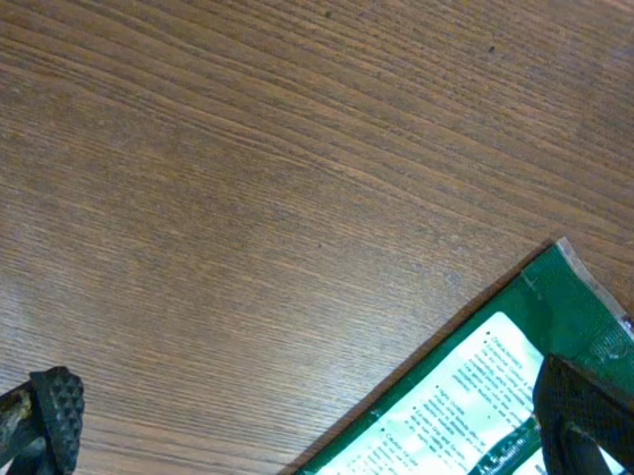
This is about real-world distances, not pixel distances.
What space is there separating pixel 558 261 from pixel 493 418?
0.089 metres

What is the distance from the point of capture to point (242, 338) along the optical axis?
201mm

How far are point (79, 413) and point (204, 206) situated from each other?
0.345 feet

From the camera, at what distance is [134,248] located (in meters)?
0.183

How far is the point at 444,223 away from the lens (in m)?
0.199

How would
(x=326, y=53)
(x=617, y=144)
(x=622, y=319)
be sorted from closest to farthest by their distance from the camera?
(x=326, y=53) < (x=617, y=144) < (x=622, y=319)

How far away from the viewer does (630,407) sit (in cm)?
7.0

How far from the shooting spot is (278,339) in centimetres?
20.3

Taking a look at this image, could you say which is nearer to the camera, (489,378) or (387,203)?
(387,203)

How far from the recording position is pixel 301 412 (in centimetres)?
21.4

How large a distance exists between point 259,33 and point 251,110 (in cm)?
3.0

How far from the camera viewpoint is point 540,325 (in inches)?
8.52

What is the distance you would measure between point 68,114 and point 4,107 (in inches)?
0.96

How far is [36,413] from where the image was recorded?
0.262ft

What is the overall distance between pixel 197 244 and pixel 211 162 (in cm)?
3.6

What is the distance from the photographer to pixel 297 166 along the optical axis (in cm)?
18.4

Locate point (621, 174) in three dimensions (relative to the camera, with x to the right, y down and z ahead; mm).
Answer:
(141, -29, 204)

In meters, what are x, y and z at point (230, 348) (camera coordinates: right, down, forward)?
(-0.041, 0.053, 0.201)

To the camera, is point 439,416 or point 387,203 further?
point 439,416

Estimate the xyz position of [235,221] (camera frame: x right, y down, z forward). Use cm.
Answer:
(-3.6, -0.7, 18.6)

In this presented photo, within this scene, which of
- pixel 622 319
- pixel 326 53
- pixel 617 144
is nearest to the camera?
pixel 326 53

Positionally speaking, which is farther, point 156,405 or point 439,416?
point 439,416

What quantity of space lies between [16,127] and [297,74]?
0.115 m
